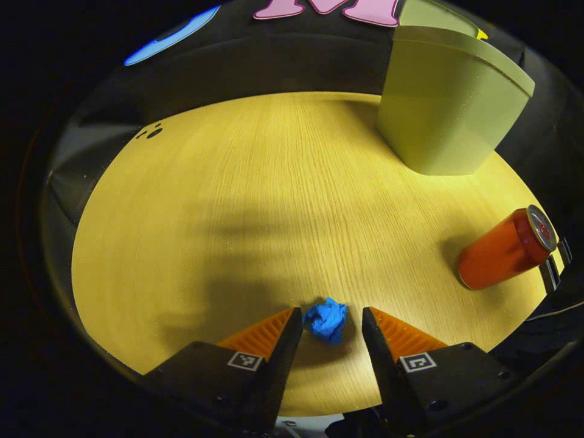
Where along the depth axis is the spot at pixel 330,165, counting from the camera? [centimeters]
Depth: 24.0cm.

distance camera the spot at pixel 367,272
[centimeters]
15.7cm, roughly.

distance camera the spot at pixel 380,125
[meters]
Its depth is about 0.292m.

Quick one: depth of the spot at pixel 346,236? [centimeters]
Looks like 18.0cm.

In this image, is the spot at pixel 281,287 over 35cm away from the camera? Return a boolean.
false

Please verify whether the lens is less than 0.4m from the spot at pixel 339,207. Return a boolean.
true

